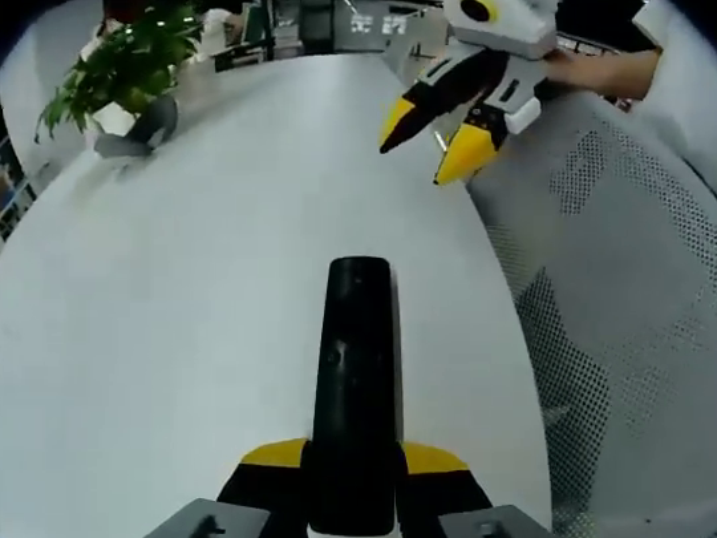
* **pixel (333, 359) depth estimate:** 4.9 inches.
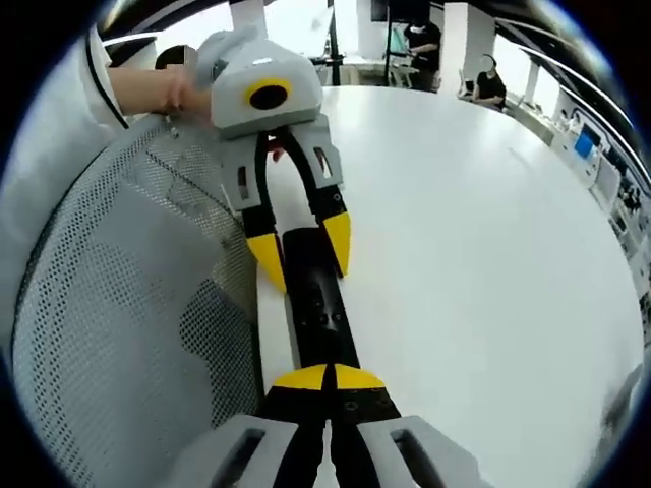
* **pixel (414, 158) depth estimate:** 10.8 inches.
